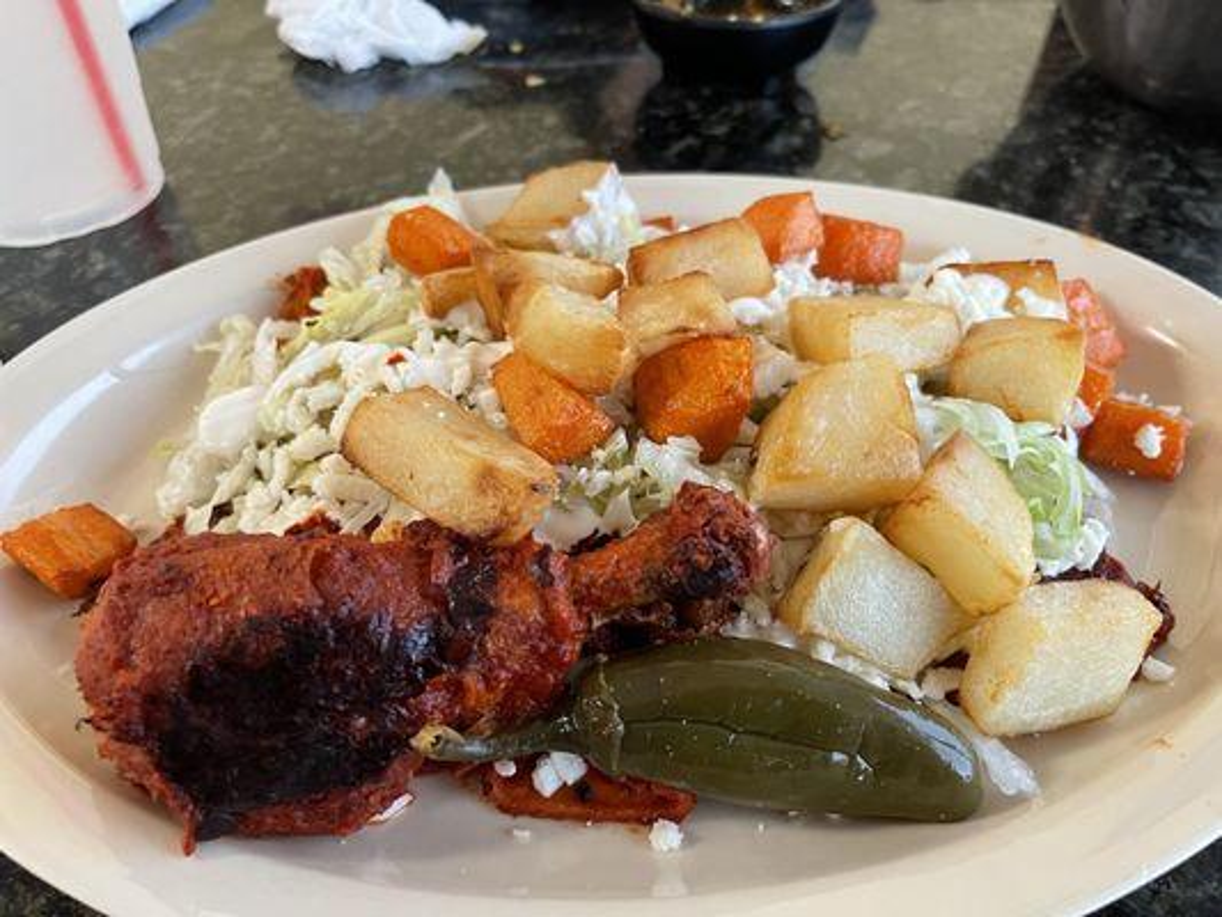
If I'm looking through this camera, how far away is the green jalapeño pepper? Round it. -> 0.32 meters
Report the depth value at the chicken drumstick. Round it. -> 0.31 meters
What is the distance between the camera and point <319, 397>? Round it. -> 0.39 meters
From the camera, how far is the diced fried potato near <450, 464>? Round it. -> 0.34 meters
